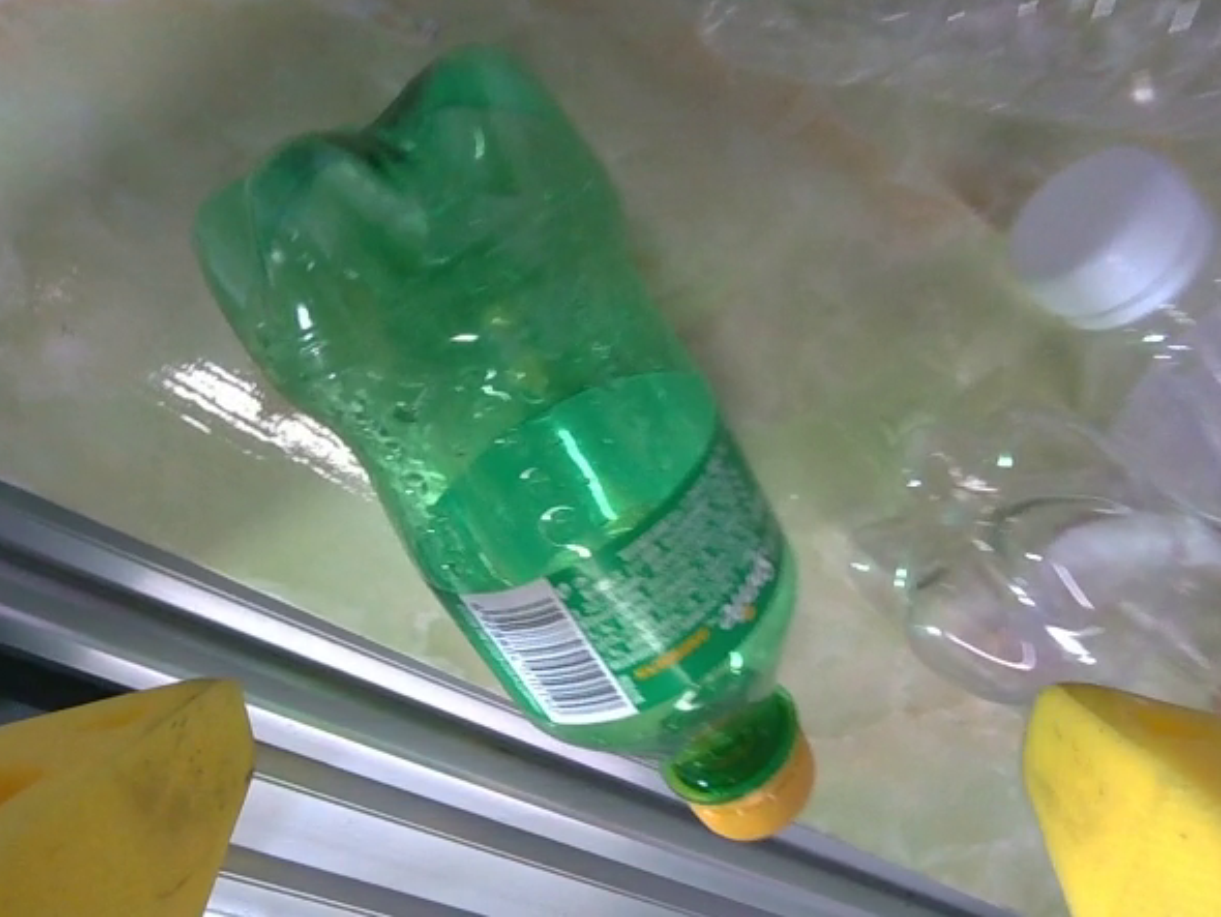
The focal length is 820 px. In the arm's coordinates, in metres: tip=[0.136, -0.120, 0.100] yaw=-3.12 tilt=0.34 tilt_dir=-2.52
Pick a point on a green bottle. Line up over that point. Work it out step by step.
Green bottle: pixel (421, 270)
Spot straight below the gripper: (581, 561)
Gap right in the image ≈ -0.020 m
Gap up in the image ≈ 0.041 m
Image right, in the arm's axes = (cos(yaw), sin(yaw)) = (cos(-3.12), sin(-3.12)) = (-1.000, -0.022)
Image up, in the arm's axes = (-sin(yaw), cos(yaw)) = (0.022, -1.000)
Move = gap right × image right + gap up × image up = -0.020 × (-1.000, -0.022) + 0.041 × (0.022, -1.000) = (0.021, -0.041) m
Target = tip + move = (0.136, -0.120) + (0.021, -0.041) = (0.157, -0.161) m
Length of the move = √(0.021² + (-0.041)²) = 0.046 m
Lined up before moving (within 0.02 m)? 0.046 ≥ 0.02, so no
